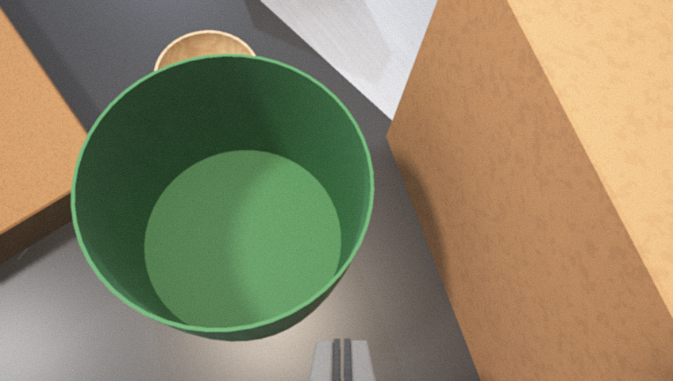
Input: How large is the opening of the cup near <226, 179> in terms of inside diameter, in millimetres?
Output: ~96 mm
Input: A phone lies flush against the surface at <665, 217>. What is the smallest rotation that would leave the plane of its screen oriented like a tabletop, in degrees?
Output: ~0°
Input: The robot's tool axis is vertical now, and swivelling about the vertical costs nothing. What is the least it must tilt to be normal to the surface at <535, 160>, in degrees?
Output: ~90°
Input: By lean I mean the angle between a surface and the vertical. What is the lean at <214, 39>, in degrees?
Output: ~10°
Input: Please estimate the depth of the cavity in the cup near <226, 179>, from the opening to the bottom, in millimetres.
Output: ~73 mm
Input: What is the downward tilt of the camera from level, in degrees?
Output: ~69°
